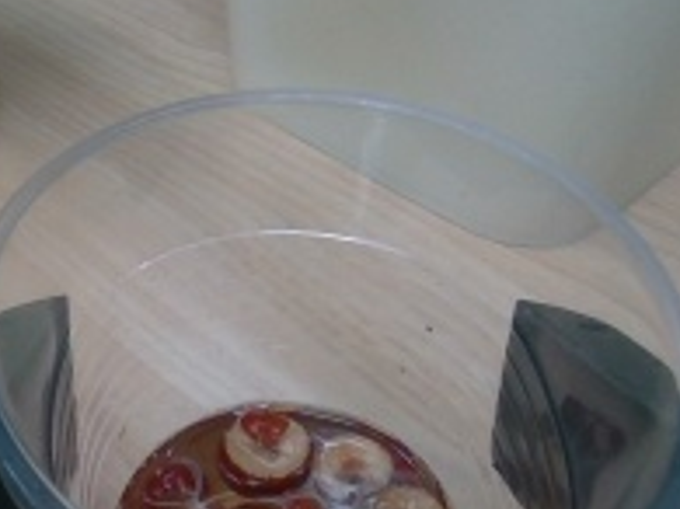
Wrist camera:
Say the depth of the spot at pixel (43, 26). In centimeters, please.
Approximately 30.9 cm.

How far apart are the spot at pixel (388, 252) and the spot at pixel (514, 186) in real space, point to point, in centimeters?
Approximately 3.0 cm.

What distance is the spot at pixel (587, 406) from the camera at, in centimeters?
Approximately 9.5 cm.

